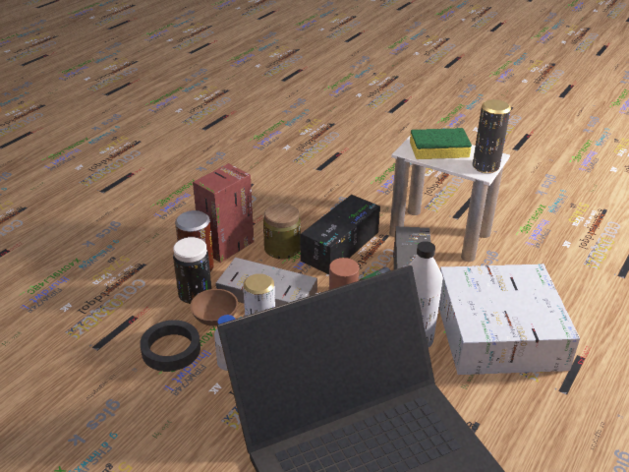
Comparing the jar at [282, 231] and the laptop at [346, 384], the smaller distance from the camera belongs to the laptop.
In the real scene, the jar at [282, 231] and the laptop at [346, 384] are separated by forty centimetres, point to point.
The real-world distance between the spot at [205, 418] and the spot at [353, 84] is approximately one hundred twenty-eight centimetres.
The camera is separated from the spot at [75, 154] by one hundred eighty-four centimetres.
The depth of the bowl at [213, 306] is one hundred thirty-nine centimetres.
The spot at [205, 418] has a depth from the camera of one hundred nineteen centimetres.
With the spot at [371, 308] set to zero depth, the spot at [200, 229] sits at twenty-two centimetres.
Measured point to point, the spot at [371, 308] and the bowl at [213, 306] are thirty-five centimetres apart.
